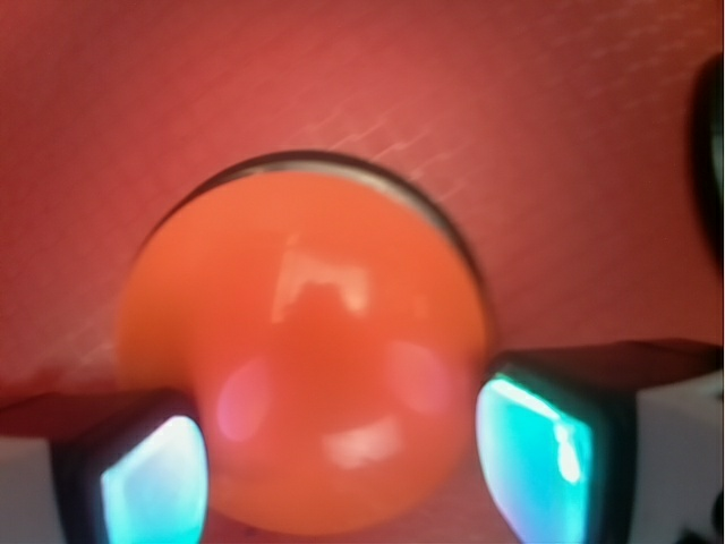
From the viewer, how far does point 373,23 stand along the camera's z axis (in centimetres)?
9.4

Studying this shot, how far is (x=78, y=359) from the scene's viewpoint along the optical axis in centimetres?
10.4

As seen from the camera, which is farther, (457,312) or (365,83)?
(365,83)

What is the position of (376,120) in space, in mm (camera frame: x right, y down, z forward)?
(8, -41, 97)

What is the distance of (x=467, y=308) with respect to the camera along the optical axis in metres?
0.072

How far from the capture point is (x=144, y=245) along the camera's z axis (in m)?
0.101

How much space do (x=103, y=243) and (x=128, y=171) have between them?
0.069ft

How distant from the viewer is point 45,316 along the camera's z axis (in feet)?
0.338

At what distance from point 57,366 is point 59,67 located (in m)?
0.086

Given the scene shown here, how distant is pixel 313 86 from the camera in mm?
96

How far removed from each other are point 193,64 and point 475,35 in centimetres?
7.5

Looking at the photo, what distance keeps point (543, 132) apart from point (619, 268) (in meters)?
0.043

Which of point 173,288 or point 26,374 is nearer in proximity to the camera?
point 173,288

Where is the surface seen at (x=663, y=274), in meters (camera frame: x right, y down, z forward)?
(0.090, -0.001, 0.098)

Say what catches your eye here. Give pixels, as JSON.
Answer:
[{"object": "orange dome", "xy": [300, 363]}]

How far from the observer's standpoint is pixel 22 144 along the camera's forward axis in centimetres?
9.9

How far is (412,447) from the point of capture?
0.236ft
